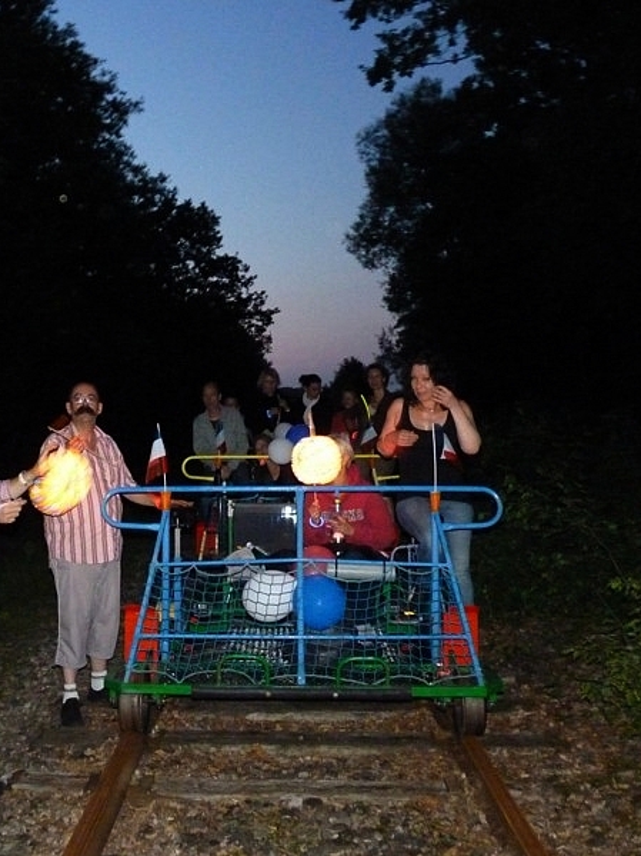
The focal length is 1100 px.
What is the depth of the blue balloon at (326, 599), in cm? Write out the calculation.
Endpoints: (322, 575), (322, 631)
Actual span ~ 31.9 cm
Span in the image = 631 - 575 = 56 px
Depth = focal length * actual span / span in the image = 1100 * 31.9 / 56 = 626.6 cm
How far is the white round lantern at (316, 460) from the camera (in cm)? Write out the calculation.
Endpoints: (290, 460), (342, 460)
Actual span ~ 29.9 cm
Span in the image = 342 - 290 = 52 px
Depth = focal length * actual span / span in the image = 1100 * 29.9 / 52 = 632.5 cm
